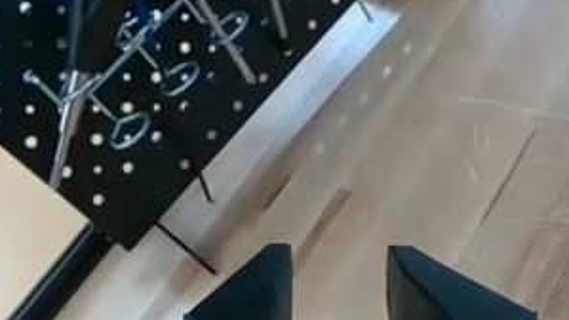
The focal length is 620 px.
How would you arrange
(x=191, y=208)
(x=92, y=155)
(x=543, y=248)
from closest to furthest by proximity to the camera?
(x=543, y=248) → (x=92, y=155) → (x=191, y=208)

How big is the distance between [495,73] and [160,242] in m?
0.234

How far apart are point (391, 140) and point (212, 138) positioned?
11.3 centimetres

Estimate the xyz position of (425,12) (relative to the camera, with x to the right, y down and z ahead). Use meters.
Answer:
(0.093, -0.097, 0.409)

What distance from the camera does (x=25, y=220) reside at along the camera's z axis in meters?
0.614

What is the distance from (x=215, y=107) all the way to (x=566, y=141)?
199 millimetres

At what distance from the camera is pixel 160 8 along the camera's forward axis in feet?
1.110

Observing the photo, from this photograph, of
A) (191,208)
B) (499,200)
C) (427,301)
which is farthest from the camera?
(191,208)

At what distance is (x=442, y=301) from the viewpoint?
0.081 metres

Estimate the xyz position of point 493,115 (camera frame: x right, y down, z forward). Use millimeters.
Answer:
(101, -22, 298)

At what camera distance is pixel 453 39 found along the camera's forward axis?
14.41 inches

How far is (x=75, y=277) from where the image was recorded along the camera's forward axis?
1.432ft

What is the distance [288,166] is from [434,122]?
0.322 ft

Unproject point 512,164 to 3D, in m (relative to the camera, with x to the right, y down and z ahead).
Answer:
(0.099, 0.002, 0.269)

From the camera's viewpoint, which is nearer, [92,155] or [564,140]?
[564,140]

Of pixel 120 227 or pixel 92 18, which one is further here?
pixel 120 227

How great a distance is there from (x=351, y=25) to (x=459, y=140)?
18.6 centimetres

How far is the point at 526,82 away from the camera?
11.82 inches

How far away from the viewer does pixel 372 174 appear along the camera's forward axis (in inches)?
12.73

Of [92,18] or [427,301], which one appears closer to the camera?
[427,301]

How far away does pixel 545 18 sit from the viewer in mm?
325

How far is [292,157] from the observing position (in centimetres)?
38.4

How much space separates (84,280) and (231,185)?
0.438ft
